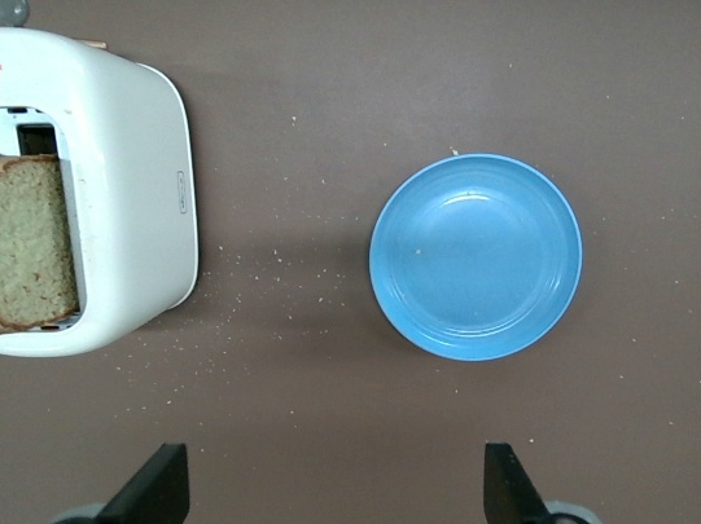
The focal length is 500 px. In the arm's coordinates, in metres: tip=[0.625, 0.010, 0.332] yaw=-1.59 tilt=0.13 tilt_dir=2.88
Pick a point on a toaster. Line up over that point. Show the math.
Toaster: pixel (33, 91)
Going straight down, the gripper lands at: (369, 257)
Offset right in the picture ≈ -0.207 m
Offset up in the picture ≈ 0.139 m
Picture right, in the arm's axes = (cos(yaw), sin(yaw)) = (cos(-1.59), sin(-1.59)) = (-0.019, -1.000)
Picture up, in the arm's axes = (-sin(yaw), cos(yaw)) = (1.000, -0.019)
Move = offset right × picture right + offset up × picture up = -0.207 × (-0.019, -1.000) + 0.139 × (1.000, -0.019) = (0.143, 0.204) m
Target = tip + move = (0.625, 0.010) + (0.143, 0.204) = (0.768, 0.214) m
Length of the move = √(0.143² + 0.204²) = 0.249 m
Lined up to begin with (within 0.02 m)? 0.249 ≥ 0.02, so no
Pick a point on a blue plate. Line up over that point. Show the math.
Blue plate: pixel (476, 258)
Going straight down, the gripper lands at: (369, 257)
Offset right in the picture ≈ 0.103 m
Offset up in the picture ≈ -0.005 m
Picture right, in the arm's axes = (cos(yaw), sin(yaw)) = (cos(-1.59), sin(-1.59)) = (-0.019, -1.000)
Picture up, in the arm's axes = (-sin(yaw), cos(yaw)) = (1.000, -0.019)
Move = offset right × picture right + offset up × picture up = 0.103 × (-0.019, -1.000) + (-0.005) × (1.000, -0.019) = (-0.007, -0.103) m
Target = tip + move = (0.625, 0.010) + (-0.007, -0.103) = (0.618, -0.093) m
Length of the move = √((-0.007)² + (-0.103)²) = 0.103 m
Lined up to begin with (within 0.02 m)? 0.103 ≥ 0.02, so no
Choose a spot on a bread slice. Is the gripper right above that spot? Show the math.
Bread slice: pixel (12, 268)
Going straight down, the gripper lands at: (369, 257)
Offset right in the picture ≈ -0.208 m
Offset up in the picture ≈ 0.033 m, after correcting for the viewing angle (in raw pixels, the point is below the landing spot)
Picture right, in the arm's axes = (cos(yaw), sin(yaw)) = (cos(-1.59), sin(-1.59)) = (-0.019, -1.000)
Picture up, in the arm's axes = (-sin(yaw), cos(yaw)) = (1.000, -0.019)
Move = offset right × picture right + offset up × picture up = -0.208 × (-0.019, -1.000) + 0.033 × (1.000, -0.019) = (0.037, 0.207) m
Target = tip + move = (0.625, 0.010) + (0.037, 0.207) = (0.662, 0.217) m
Length of the move = √(0.037² + 0.207²) = 0.210 m
Lined up (within 0.02 m)? 0.210 ≥ 0.02, so no
